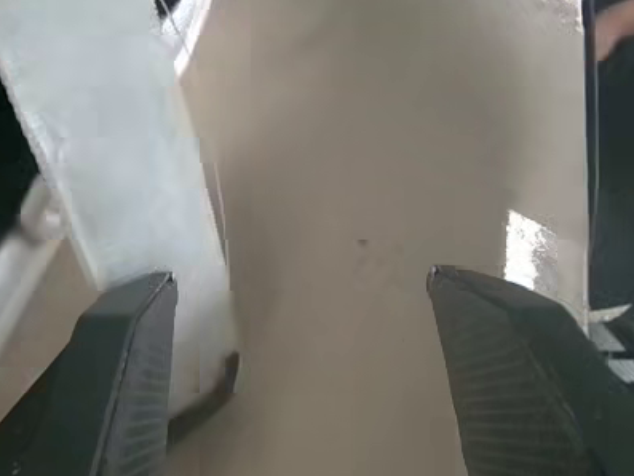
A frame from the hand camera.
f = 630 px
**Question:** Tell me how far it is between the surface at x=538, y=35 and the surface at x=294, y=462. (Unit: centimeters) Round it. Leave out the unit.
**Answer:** 23

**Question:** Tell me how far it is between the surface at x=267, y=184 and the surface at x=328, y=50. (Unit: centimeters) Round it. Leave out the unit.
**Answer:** 7

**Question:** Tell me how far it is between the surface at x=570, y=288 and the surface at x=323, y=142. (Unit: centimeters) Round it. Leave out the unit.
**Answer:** 9

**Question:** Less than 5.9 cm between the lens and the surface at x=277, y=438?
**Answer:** no

